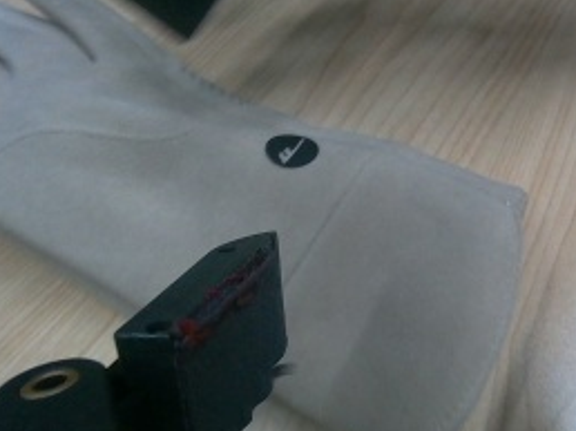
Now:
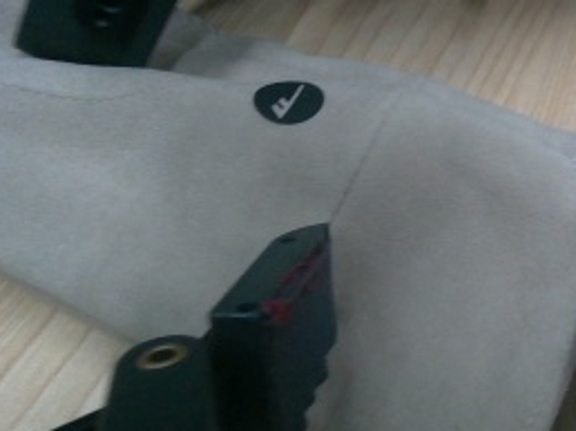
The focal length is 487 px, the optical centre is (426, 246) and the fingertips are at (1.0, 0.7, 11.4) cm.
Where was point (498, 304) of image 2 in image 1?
[443, 308]
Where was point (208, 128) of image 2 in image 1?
[230, 167]
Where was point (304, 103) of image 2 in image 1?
[303, 153]
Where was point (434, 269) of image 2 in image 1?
[392, 279]
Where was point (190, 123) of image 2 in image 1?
[217, 163]
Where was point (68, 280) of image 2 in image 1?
[126, 280]
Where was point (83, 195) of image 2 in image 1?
[136, 215]
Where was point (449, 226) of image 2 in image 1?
[407, 246]
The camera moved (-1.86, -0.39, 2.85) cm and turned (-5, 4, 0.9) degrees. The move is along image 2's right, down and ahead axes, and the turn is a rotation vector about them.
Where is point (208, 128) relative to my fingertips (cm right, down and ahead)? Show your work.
Same point in image 1: (230, 167)
Lens distortion: small
Corrected for the turn = (230, 167) rotated by (5, -4, -0.9) degrees = (184, 123)
Parallax in x = 184 - 208 = -24 px
Pixels from centre = 184 - 426 = -242 px
Depth = (focal length * move right - pixels from centre * move ahead) / parallax = (487 * (-1.86) - (-242) * 2.85) / (-24) = (-905.82 - (-689.7)) / (-24) = -216.12 / (-24) = 9.0 cm
Right of the camera = (x - centre x) * depth / focal length = (208 - 426) * 9.0 / 487 = -4.0 cm
Down from the camera = (y - centre y) * depth / focal length = (128 - 246) * 9.0 / 487 = -2.2 cm
From the fingertips = (right, down, depth) - fingertips = (-4.0, -2.2, 9.0) - (1.0, 0.7, 11.4) = (-5.0, -2.9, -2.4) cm
If I closed now, would that point be between the fingertips? no
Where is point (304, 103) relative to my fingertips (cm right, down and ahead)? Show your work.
Same point in image 1: (303, 153)
Lens distortion: small
Corrected for the turn = (303, 153) rotated by (5, -4, -0.9) degrees = (261, 108)
Parallax in x = 261 - 304 = -43 px
Pixels from centre = 261 - 426 = -165 px
Depth = (focal length * move right - pixels from centre * move ahead) / parallax = (487 * (-1.86) - (-165) * 2.85) / (-43) = (-905.82 - (-470.25)) / (-43) = -435.57 / (-43) = 10.1 cm
Right of the camera = (x - centre x) * depth / focal length = (304 - 426) * 10.1 / 487 = -2.5 cm
Down from the camera = (y - centre y) * depth / focal length = (103 - 246) * 10.1 / 487 = -3.0 cm
From the fingertips = (right, down, depth) - fingertips = (-2.5, -3.0, 10.1) - (1.0, 0.7, 11.4) = (-3.5, -3.7, -1.3) cm
If I closed now, would that point be between the fingertips? no
